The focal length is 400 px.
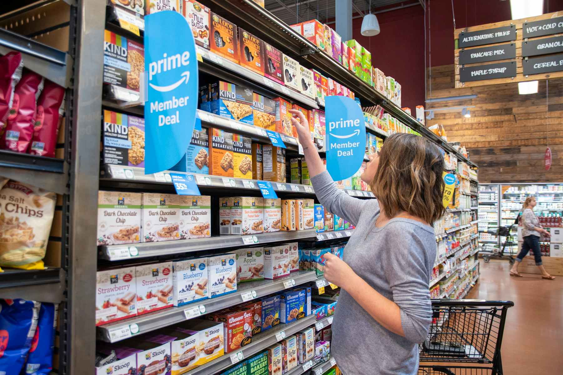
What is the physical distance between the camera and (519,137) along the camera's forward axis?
38.0 feet

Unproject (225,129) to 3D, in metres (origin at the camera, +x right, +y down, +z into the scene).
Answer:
(-0.33, -0.34, 2.35)

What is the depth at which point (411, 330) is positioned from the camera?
1.39 m

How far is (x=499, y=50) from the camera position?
250 inches

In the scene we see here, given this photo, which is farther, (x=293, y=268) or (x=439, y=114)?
(x=439, y=114)

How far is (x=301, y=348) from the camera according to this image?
2809mm

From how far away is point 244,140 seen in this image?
7.73 feet

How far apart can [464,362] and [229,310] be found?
1541 mm

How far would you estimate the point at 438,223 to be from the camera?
5.94 metres

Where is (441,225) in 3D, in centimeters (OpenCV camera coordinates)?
(248, 58, 619)

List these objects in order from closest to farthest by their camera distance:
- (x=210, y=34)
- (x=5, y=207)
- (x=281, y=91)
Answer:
(x=5, y=207) → (x=210, y=34) → (x=281, y=91)

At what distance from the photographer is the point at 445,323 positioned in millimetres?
5645

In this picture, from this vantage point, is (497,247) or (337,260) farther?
(497,247)

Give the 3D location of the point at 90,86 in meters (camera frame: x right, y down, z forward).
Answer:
(-0.72, -0.38, 1.50)

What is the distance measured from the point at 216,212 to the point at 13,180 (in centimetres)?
137

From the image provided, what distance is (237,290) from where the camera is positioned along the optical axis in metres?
2.26

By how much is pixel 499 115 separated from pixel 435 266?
8014mm

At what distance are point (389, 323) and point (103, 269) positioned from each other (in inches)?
45.8

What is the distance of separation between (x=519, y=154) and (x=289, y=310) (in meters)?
11.5

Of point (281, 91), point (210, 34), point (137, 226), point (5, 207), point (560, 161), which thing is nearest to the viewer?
point (5, 207)

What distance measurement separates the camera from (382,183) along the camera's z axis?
62.4 inches

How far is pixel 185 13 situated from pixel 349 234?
7.14ft

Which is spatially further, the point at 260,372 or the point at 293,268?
the point at 293,268
